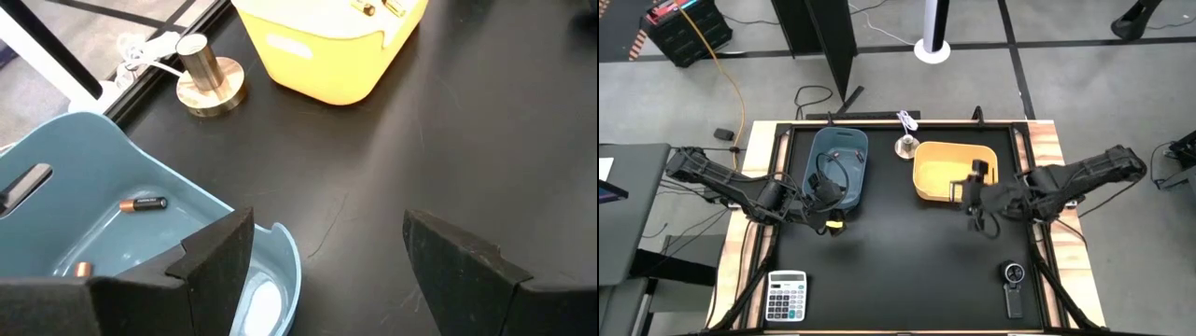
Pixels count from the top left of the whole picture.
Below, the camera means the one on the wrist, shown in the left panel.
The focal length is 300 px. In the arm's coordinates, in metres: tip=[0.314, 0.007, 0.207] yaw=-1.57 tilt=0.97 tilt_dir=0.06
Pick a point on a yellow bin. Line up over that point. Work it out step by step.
Yellow bin: at (326, 47)
Spot straight below the gripper: (334, 323)
Error right in the picture ≈ 0.009 m, ignoring height (the point only appears left of the landing spot because of the viewpoint)
Error up in the picture ≈ 0.260 m
Picture right, in the arm's axes = (cos(yaw), sin(yaw)) = (cos(-1.57), sin(-1.57)) = (0.001, -1.000)
Picture up, in the arm's axes = (-sin(yaw), cos(yaw)) = (1.000, 0.001)
Move = error right × picture right + error up × picture up = 0.009 × (0.001, -1.000) + 0.260 × (1.000, 0.001) = (0.260, -0.009) m
Goal = tip + move = (0.314, 0.007) + (0.260, -0.009) = (0.574, -0.002) m
Distance to move = √(0.260² + (-0.009)²) = 0.260 m
Lined up to begin with (within 0.02 m)? 0.260 ≥ 0.02, so no
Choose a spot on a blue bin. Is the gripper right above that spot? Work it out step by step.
Blue bin: at (104, 168)
Spot straight below the gripper: (334, 323)
Error right in the picture ≈ -0.244 m
Error up in the picture ≈ 0.147 m
Picture right, in the arm's axes = (cos(yaw), sin(yaw)) = (cos(-1.57), sin(-1.57)) = (0.001, -1.000)
Picture up, in the arm's axes = (-sin(yaw), cos(yaw)) = (1.000, 0.001)
Move = error right × picture right + error up × picture up = -0.244 × (0.001, -1.000) + 0.147 × (1.000, 0.001) = (0.147, 0.244) m
Goal = tip + move = (0.314, 0.007) + (0.147, 0.244) = (0.461, 0.251) m
Distance to move = √(0.147² + 0.244²) = 0.285 m
Lined up (within 0.02 m)? 0.285 ≥ 0.02, so no
